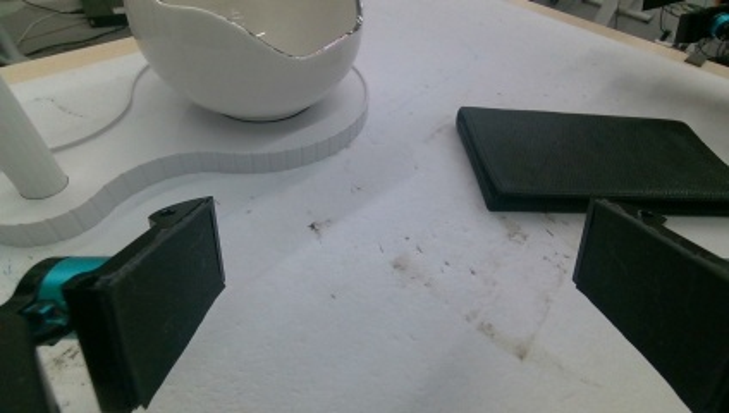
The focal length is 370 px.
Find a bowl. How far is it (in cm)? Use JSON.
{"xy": [253, 55], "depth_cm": 18.5}
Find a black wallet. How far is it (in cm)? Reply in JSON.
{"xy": [552, 159], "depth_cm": 24.6}
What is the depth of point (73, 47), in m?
1.599
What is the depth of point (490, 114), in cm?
28.0
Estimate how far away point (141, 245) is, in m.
0.069
